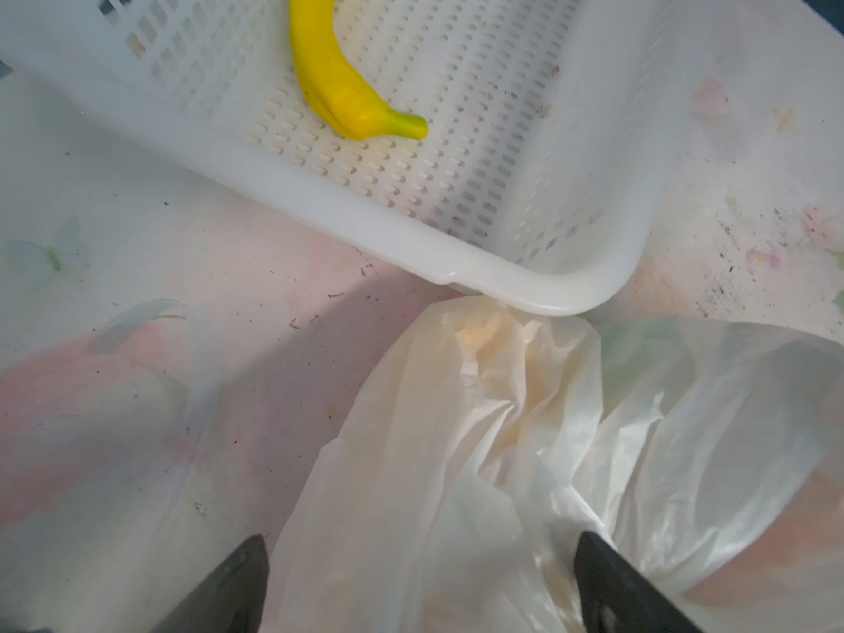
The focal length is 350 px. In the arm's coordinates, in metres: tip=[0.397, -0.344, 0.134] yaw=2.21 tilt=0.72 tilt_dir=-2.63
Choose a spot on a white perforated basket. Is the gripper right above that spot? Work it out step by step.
White perforated basket: at (511, 207)
Going straight down, the gripper lands at: (399, 483)
Gap right in the picture ≈ 0.072 m
Gap up in the picture ≈ 0.164 m
Picture right, in the arm's axes = (cos(yaw), sin(yaw)) = (cos(2.21), sin(2.21)) = (-0.597, 0.803)
Picture up, in the arm's axes = (-sin(yaw), cos(yaw)) = (-0.803, -0.597)
Move = gap right × picture right + gap up × picture up = 0.072 × (-0.597, 0.803) + 0.164 × (-0.803, -0.597) = (-0.175, -0.040) m
Target = tip + move = (0.397, -0.344) + (-0.175, -0.040) = (0.222, -0.384) m
Distance to move = √((-0.175)² + (-0.040)²) = 0.180 m
Lined up (within 0.02 m)? 0.180 ≥ 0.02, so no
